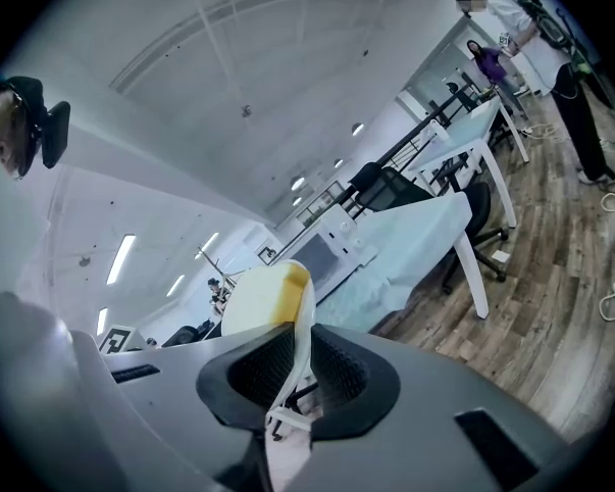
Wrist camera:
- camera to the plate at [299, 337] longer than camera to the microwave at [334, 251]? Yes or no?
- No
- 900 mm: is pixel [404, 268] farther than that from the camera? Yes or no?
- No
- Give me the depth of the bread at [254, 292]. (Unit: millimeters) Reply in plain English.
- Somewhere near 135 mm.
